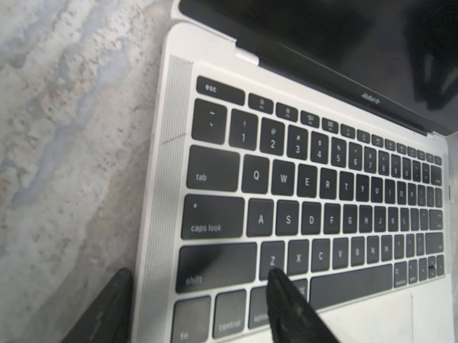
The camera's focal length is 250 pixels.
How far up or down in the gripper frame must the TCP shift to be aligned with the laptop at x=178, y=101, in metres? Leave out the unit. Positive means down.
-0.053
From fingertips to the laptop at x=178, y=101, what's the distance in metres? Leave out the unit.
0.064
